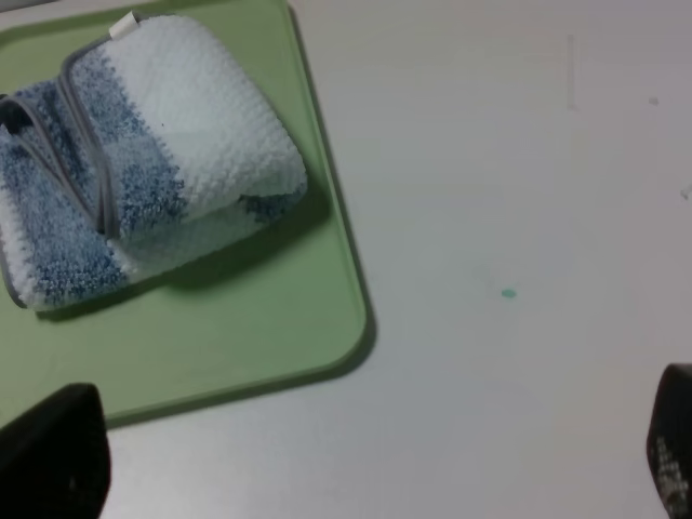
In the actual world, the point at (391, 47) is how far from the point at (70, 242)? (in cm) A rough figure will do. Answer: ~29 centimetres
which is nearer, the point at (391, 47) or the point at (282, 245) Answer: the point at (282, 245)
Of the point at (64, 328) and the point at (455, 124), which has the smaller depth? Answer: the point at (64, 328)
